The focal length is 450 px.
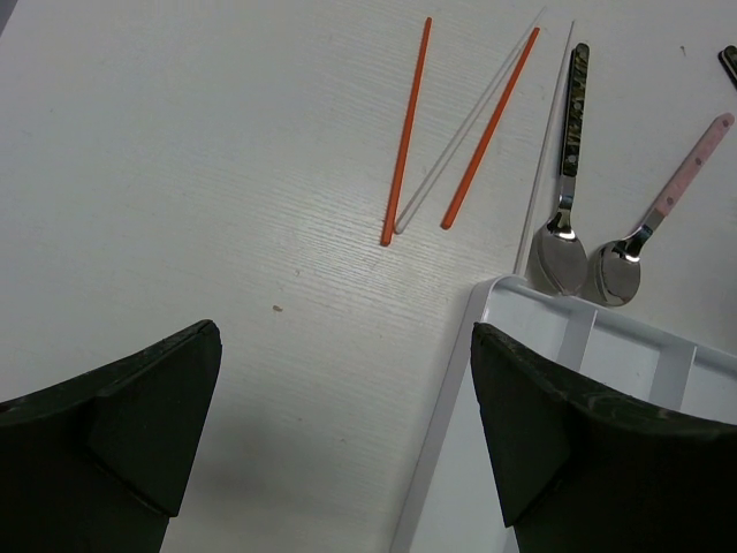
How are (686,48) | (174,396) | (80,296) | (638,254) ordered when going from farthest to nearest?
(686,48)
(638,254)
(80,296)
(174,396)

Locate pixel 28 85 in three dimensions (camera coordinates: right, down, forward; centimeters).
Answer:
(-23.8, -14.0, 32.1)

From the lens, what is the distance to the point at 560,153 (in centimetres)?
36.2

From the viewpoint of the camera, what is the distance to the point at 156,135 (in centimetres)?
32.7

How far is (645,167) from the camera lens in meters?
0.37

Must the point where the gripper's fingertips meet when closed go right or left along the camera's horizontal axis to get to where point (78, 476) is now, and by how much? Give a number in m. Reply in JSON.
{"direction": "left", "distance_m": 0.043}

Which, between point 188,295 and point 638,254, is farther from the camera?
point 638,254

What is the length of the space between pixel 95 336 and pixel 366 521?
0.23 metres

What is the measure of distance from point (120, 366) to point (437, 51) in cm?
34.8

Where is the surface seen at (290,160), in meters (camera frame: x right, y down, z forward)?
(-0.051, -0.089, 0.336)

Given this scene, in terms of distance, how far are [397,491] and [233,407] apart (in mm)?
131

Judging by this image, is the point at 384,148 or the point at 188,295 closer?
the point at 188,295

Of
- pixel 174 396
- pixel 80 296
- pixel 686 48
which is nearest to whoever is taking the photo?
pixel 174 396

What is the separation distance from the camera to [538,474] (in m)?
0.09

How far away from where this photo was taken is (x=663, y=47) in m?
0.38

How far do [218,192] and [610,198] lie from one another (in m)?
0.31

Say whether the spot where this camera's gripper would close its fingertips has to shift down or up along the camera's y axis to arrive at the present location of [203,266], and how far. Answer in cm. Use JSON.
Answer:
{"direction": "up", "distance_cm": 2.7}

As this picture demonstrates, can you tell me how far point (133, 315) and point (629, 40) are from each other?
17.88 inches

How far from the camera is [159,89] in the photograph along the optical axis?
1.085 feet

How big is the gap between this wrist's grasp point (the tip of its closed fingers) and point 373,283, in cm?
18.5

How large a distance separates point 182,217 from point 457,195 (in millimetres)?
204

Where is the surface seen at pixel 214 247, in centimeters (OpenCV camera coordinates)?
(-10.4, -2.4, 32.3)

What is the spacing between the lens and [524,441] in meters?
0.10

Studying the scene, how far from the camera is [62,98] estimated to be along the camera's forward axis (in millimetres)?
322

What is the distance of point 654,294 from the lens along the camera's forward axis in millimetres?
359

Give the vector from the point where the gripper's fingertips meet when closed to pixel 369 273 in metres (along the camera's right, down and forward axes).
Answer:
(0.012, -0.022, 0.184)

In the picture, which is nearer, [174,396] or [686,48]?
[174,396]
